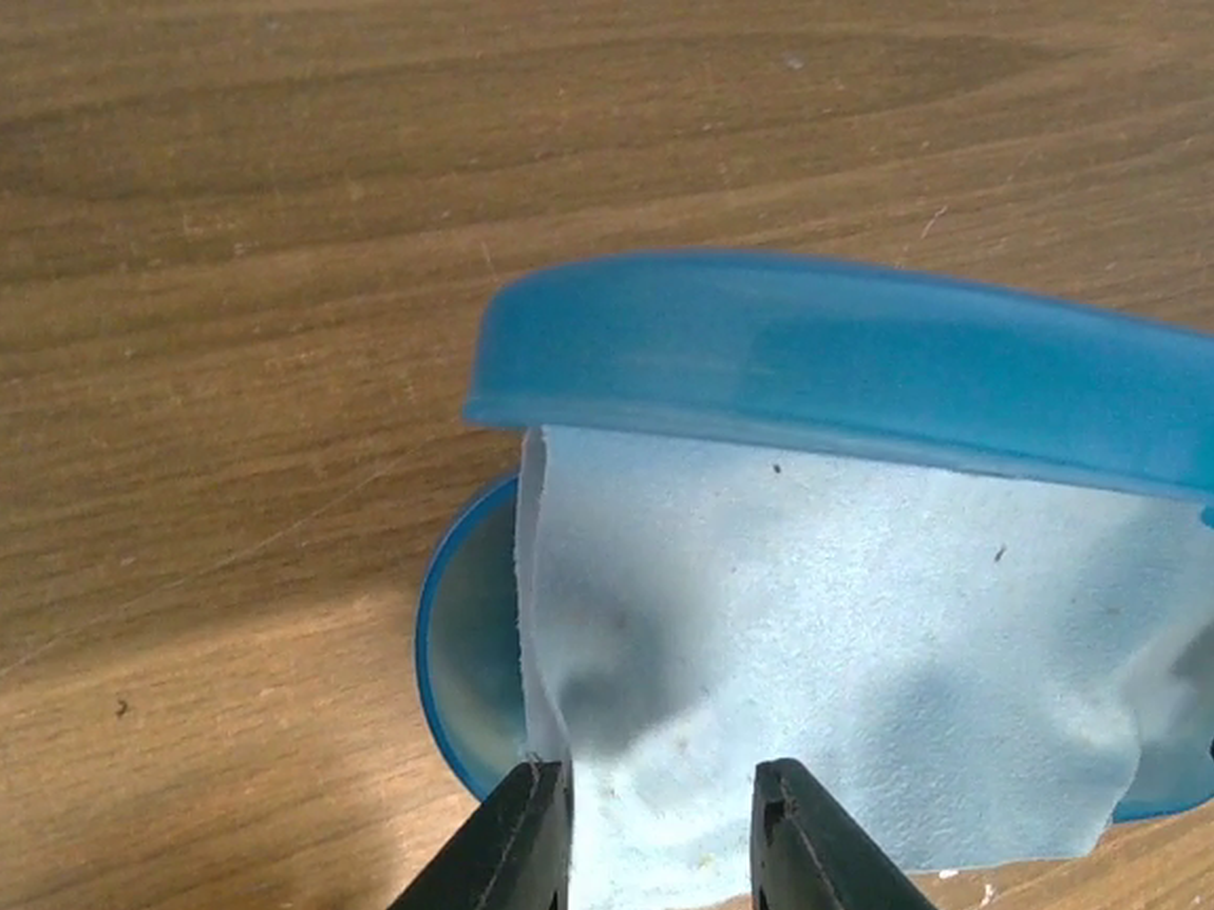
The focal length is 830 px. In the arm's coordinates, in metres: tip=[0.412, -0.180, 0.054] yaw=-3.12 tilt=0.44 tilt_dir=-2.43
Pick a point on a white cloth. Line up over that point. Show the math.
White cloth: at (974, 649)
Going straight down, the gripper lands at: (627, 766)
Gap right in the picture ≈ 0.059 m
Gap up in the picture ≈ 0.006 m
Picture right, in the arm's axes = (cos(yaw), sin(yaw)) = (cos(-3.12), sin(-3.12)) = (-1.000, -0.022)
Picture up, in the arm's axes = (-sin(yaw), cos(yaw)) = (0.022, -1.000)
Move = gap right · picture right + gap up · picture up = 0.059 · (-1.000, -0.022) + 0.006 · (0.022, -1.000) = (-0.059, -0.007) m
Goal = tip + move = (0.412, -0.180) + (-0.059, -0.007) = (0.353, -0.187) m
Distance to move = √((-0.059)² + (-0.007)²) = 0.059 m
Lined up to begin with (within 0.02 m)? 0.059 ≥ 0.02, so no
